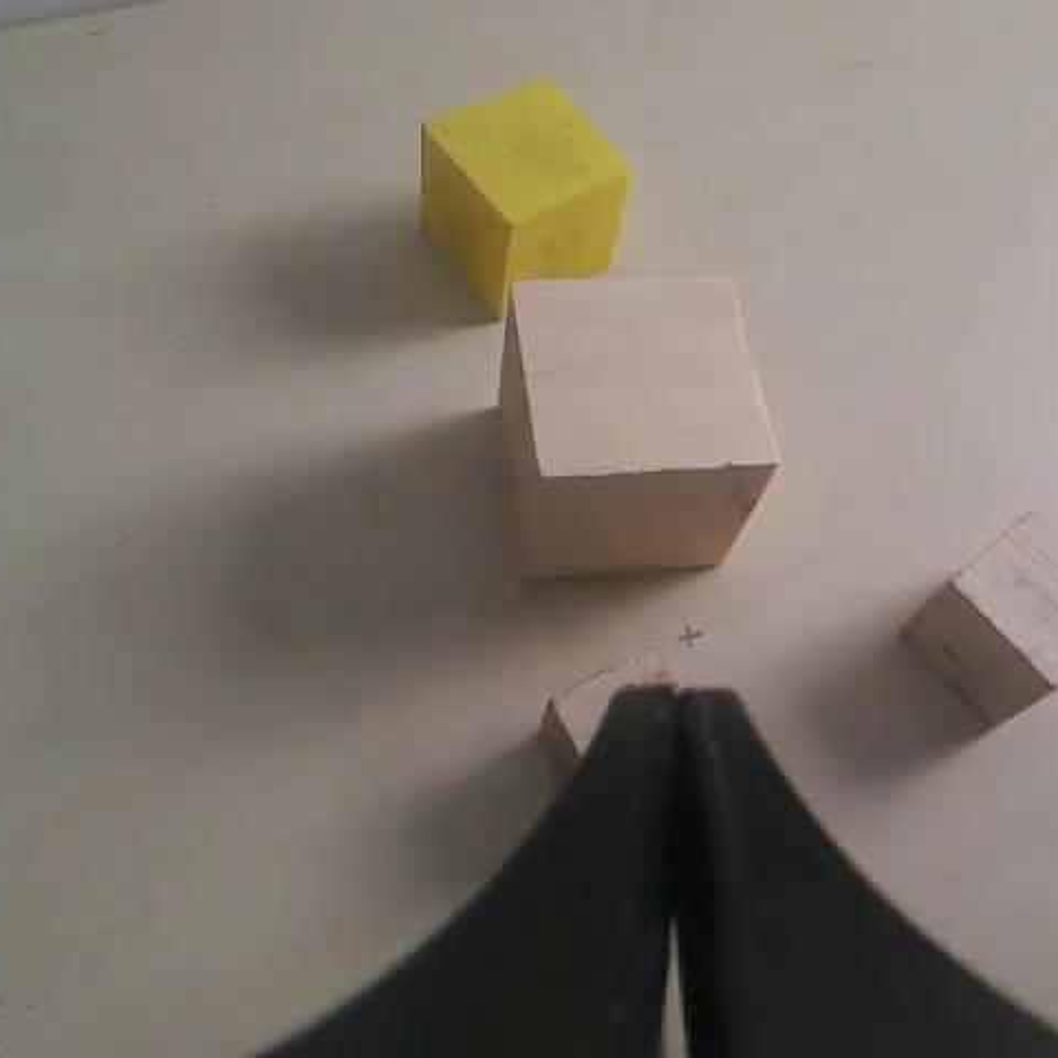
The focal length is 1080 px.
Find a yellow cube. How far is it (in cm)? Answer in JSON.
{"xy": [525, 188], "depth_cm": 42.4}
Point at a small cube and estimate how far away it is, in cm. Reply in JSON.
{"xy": [1010, 629], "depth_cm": 38.0}
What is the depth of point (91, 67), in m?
0.486
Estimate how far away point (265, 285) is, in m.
0.447
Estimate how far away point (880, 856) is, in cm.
38.1
